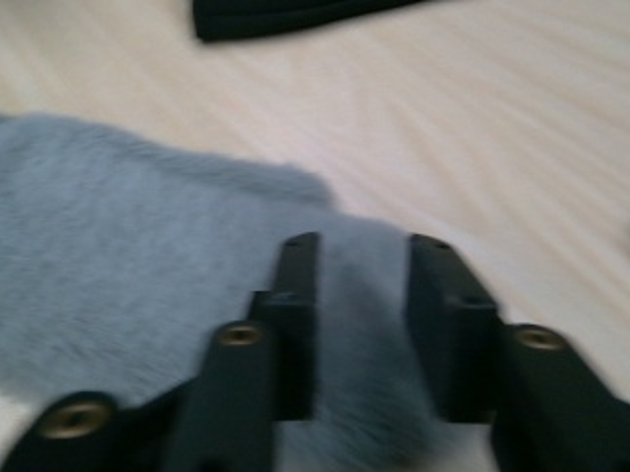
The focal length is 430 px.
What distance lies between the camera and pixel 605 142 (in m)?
0.172

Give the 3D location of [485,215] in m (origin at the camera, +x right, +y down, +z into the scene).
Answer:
(0.063, -0.008, 0.158)

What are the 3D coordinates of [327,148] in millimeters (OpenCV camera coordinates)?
(5, -35, 173)

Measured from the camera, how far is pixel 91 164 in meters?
0.163

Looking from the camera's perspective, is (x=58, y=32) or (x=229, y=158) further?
(x=58, y=32)

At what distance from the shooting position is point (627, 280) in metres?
0.146

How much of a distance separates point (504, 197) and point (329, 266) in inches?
3.05

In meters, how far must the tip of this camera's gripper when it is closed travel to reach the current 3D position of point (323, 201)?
0.053

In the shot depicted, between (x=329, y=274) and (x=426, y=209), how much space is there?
5.2 cm

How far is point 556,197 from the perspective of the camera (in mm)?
161

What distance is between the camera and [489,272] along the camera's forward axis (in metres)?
0.148

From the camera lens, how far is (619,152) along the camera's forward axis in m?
0.170

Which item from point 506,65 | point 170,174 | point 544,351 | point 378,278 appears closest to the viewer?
point 544,351

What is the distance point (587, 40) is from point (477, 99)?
68mm

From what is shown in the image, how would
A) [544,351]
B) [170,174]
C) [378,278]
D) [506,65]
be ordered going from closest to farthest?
[544,351] → [378,278] → [170,174] → [506,65]

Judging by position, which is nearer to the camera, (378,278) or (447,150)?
(378,278)

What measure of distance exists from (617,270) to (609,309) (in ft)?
0.052

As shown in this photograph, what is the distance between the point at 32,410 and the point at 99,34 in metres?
0.174

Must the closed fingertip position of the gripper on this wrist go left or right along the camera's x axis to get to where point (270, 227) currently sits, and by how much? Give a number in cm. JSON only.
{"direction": "left", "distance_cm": 2.5}

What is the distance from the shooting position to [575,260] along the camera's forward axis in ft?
0.491

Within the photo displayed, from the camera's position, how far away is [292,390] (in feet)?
0.249

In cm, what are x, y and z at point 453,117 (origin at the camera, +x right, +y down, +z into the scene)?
(5.9, -5.0, 17.9)

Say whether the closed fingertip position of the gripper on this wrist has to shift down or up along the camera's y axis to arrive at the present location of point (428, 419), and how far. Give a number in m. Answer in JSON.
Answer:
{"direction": "down", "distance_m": 0.037}

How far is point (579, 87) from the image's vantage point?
0.185 m

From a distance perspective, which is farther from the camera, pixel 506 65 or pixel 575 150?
pixel 506 65

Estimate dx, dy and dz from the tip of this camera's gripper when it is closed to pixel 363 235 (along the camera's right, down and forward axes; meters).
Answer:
(0.006, -0.007, 0.028)

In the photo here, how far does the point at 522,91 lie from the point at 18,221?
20.3 cm
